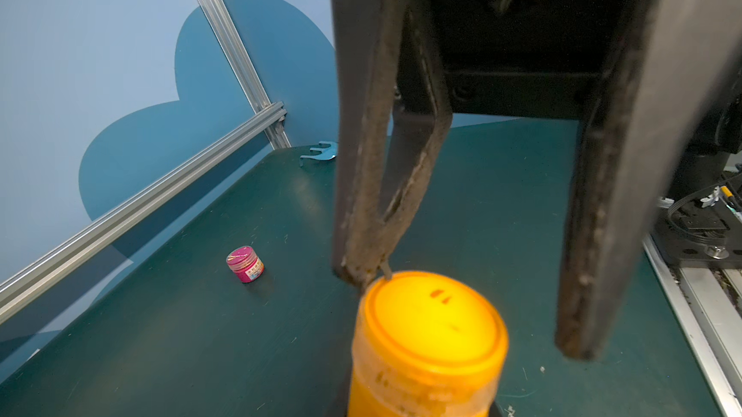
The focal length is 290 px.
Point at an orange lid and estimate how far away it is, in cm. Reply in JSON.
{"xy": [434, 318], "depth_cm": 6.4}
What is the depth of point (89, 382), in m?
0.304
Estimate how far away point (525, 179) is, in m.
0.411
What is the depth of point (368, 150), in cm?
6.7
